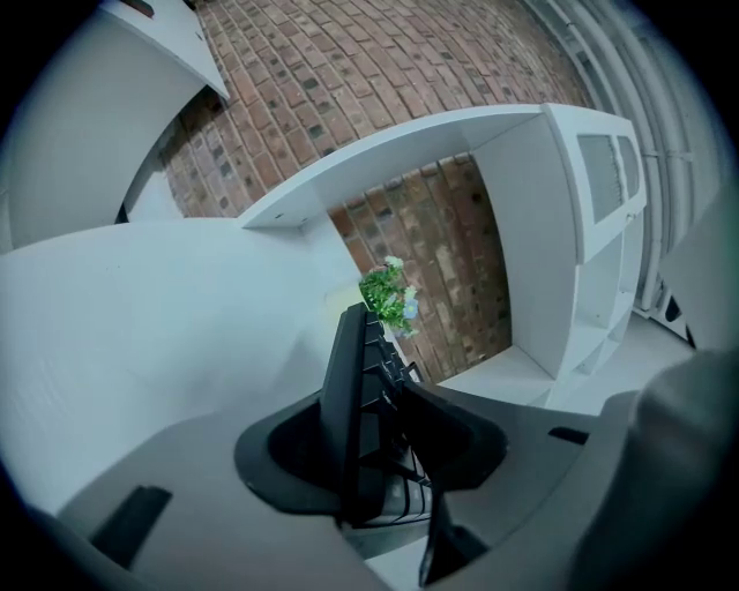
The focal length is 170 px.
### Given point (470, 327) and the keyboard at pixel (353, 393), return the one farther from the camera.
Point (470, 327).

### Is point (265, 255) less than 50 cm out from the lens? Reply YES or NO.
YES.

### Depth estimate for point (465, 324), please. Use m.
~0.609 m.

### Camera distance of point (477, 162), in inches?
~13.8 in.

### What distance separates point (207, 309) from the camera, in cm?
~11.1 cm.

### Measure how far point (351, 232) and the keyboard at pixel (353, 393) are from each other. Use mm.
~465 mm.

